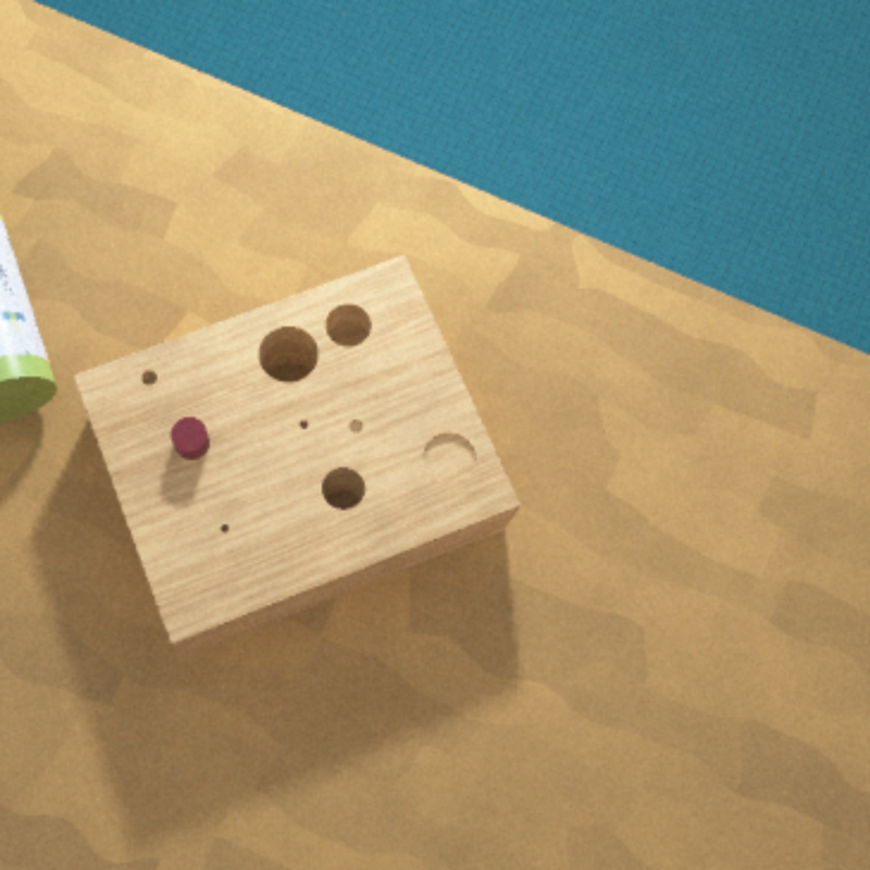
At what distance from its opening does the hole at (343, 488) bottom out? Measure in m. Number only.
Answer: 0.049
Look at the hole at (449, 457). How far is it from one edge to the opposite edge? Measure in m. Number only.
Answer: 0.030
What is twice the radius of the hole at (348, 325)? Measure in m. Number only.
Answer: 0.027
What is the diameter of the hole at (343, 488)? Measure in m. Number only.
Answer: 0.025
